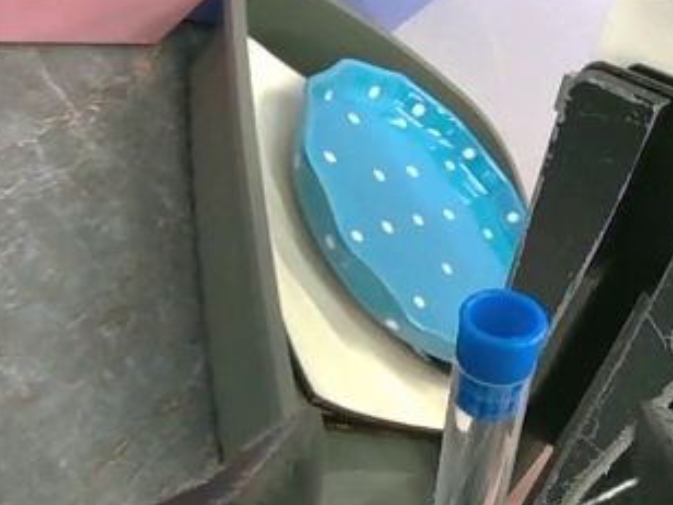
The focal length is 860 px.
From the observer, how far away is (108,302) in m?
0.376

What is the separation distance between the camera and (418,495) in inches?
17.15

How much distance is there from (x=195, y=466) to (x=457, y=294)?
177 mm

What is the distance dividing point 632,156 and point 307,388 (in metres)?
0.221

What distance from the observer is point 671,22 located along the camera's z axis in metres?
0.188

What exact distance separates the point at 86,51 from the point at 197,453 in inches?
7.92

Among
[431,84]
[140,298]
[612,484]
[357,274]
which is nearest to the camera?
[612,484]

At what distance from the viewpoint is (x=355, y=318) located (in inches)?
17.03

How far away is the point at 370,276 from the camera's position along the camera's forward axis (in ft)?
1.350

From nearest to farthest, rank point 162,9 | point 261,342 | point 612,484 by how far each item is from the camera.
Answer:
point 612,484, point 261,342, point 162,9

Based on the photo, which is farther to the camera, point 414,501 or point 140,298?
point 414,501

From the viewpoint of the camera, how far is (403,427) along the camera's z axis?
16.39 inches

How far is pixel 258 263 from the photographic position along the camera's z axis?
14.05 inches

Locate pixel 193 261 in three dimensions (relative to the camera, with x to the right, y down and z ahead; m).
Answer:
(-0.065, 0.005, 0.421)

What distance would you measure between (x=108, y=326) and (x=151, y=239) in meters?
0.055

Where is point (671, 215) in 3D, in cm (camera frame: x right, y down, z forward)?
(7.4, -0.9, 18.3)

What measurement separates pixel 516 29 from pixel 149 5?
33.9 centimetres

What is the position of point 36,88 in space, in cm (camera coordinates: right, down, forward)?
(-12.7, -7.0, 40.6)

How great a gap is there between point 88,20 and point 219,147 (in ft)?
0.261

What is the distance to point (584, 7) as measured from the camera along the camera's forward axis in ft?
2.122

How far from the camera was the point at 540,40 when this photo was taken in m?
0.669

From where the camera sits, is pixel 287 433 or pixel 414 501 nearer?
pixel 287 433

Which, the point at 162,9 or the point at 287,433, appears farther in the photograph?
the point at 162,9
